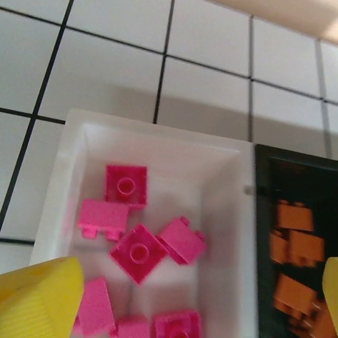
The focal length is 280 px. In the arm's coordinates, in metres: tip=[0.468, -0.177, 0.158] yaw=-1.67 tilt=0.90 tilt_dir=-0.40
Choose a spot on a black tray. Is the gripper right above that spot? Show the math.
Black tray: pixel (328, 180)
Going straight down, the gripper lands at: (142, 276)
Error right in the picture: about 0.138 m
Error up in the picture: about 0.072 m
Picture right, in the arm's axes = (cos(yaw), sin(yaw)) = (cos(-1.67), sin(-1.67)) = (-0.099, -0.995)
Picture up, in the arm's axes = (-sin(yaw), cos(yaw)) = (0.995, -0.099)
Move = error right * picture right + error up * picture up = 0.138 * (-0.099, -0.995) + 0.072 * (0.995, -0.099) = (0.058, -0.144) m
New position = tip + move = (0.468, -0.177) + (0.058, -0.144) = (0.526, -0.321) m
Length of the move = sqrt(0.058^2 + (-0.144)^2) = 0.155 m
Lined up (within 0.02 m)? 0.155 >= 0.02, so no
